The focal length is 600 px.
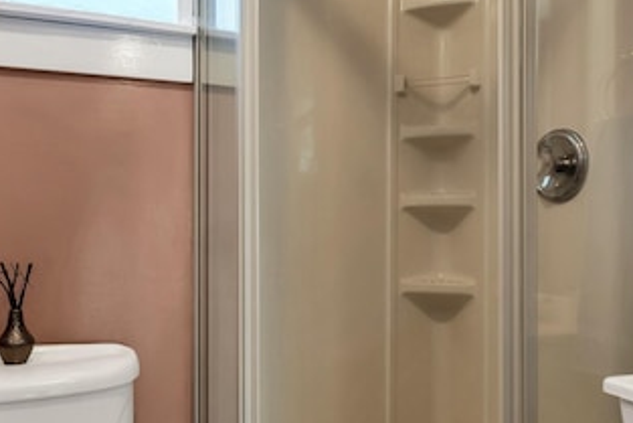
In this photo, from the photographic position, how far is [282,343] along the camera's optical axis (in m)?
1.74

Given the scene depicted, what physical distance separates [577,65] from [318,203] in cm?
90

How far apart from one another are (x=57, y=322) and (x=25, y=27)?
74 centimetres

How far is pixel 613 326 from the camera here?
43.1 inches

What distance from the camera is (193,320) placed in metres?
1.65

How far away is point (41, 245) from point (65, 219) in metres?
0.09

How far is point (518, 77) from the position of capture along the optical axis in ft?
3.10

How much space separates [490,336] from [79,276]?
1.16 metres

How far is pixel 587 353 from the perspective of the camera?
108cm

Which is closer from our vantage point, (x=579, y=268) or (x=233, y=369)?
(x=579, y=268)

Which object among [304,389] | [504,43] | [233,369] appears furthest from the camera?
[304,389]

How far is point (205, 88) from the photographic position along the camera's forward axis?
160 cm

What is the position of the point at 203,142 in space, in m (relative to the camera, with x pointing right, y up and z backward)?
(-0.31, 0.19, -1.61)

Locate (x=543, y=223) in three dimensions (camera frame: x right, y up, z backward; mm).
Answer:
(365, -20, -974)

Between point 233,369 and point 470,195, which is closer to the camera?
point 233,369

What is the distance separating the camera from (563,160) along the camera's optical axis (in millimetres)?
1045

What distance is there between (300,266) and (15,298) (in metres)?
0.77

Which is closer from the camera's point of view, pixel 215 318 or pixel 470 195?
pixel 215 318

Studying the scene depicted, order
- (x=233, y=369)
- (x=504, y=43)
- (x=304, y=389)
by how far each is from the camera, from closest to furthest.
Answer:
(x=504, y=43)
(x=233, y=369)
(x=304, y=389)

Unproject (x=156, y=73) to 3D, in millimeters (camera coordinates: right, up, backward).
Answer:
(-432, 369, -1593)

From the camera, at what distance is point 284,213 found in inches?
66.9

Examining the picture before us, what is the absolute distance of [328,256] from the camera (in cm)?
182

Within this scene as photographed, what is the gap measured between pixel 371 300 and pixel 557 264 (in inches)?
36.3
